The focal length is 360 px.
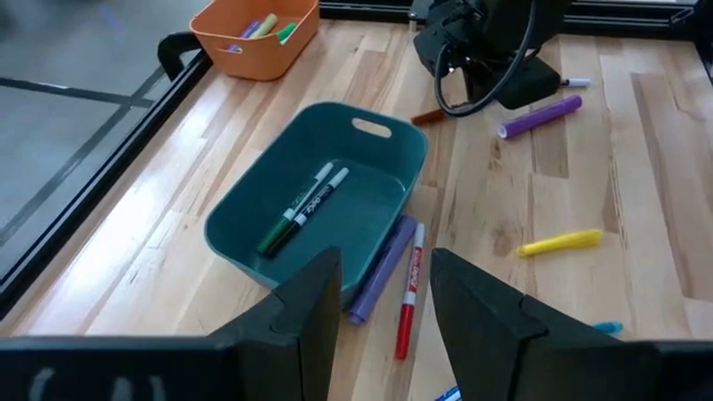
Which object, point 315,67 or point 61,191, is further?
point 61,191

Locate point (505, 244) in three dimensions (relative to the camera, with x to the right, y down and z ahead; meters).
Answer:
(0.149, 0.042, 0.365)

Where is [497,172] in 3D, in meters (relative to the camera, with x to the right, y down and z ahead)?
(0.162, -0.037, 0.420)

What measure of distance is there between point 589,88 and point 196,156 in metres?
0.543

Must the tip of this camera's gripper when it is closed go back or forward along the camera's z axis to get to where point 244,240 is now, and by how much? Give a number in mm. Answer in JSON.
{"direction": "forward", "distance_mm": 250}

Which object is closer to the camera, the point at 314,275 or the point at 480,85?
the point at 314,275

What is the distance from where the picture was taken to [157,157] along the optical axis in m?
0.481

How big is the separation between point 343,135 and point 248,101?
202mm

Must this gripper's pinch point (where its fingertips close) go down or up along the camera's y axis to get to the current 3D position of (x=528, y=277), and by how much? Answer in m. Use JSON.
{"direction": "down", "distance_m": 0.052}

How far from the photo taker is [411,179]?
0.391 meters

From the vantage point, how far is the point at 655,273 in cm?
33.5

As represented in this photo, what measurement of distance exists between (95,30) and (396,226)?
128.02 inches

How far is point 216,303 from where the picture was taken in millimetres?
353

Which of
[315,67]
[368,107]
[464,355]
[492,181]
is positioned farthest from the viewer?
[315,67]

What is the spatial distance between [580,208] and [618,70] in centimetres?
27.0

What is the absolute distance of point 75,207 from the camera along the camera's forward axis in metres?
0.415

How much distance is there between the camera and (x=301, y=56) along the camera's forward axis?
1.952ft

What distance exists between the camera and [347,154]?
0.432 metres

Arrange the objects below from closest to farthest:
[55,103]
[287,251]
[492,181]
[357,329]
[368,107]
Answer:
[357,329] → [287,251] → [492,181] → [368,107] → [55,103]

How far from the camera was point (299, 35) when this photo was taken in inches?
22.22

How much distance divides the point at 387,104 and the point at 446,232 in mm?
218

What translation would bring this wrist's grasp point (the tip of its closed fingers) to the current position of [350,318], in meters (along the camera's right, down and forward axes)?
(-0.018, 0.085, 0.217)

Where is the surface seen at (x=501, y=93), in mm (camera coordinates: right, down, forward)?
(152, -117, 382)

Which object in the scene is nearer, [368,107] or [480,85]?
[480,85]

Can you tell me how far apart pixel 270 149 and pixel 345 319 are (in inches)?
7.09

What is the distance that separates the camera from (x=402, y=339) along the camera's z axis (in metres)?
0.311

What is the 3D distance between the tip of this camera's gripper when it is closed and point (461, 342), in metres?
0.032
